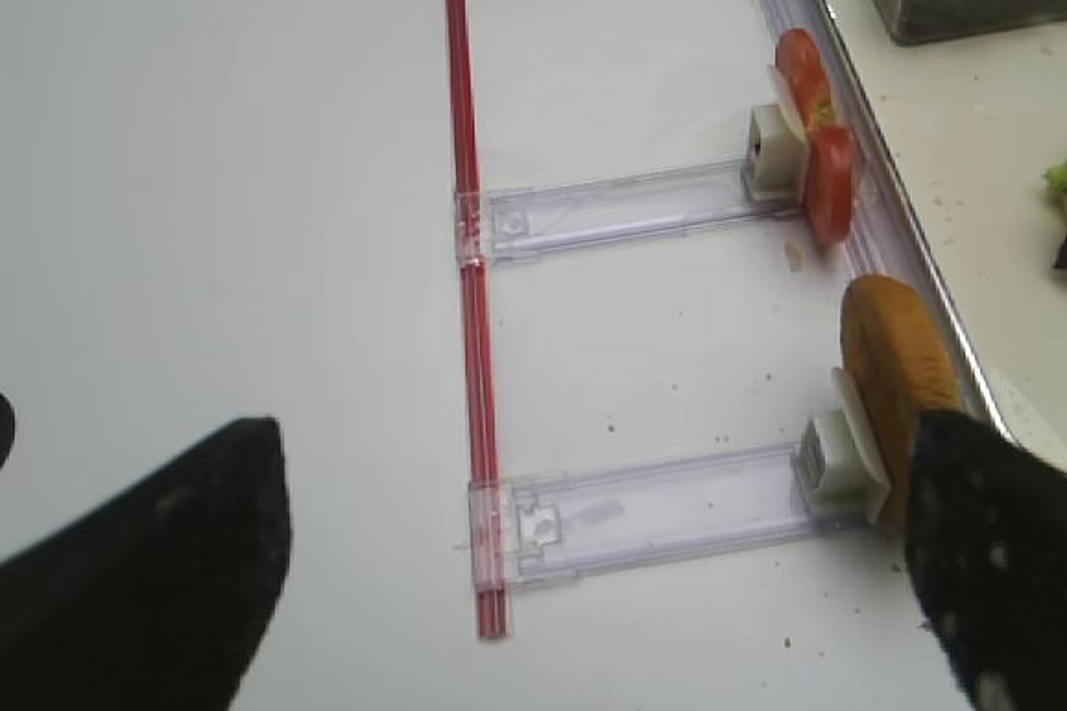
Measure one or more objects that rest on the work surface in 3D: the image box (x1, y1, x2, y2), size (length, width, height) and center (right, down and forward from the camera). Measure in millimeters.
- tomato slice: [805, 124, 857, 249], [33, 15, 58], [119, -59, 354] mm

